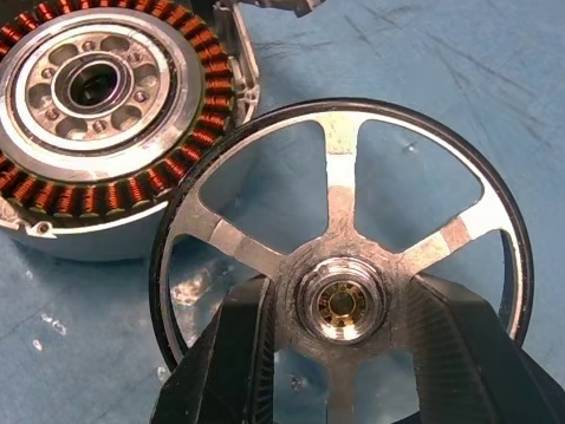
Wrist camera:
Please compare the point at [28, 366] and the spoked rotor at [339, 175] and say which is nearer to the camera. the spoked rotor at [339, 175]
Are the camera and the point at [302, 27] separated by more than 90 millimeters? yes
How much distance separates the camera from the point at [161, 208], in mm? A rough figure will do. 122 millimeters
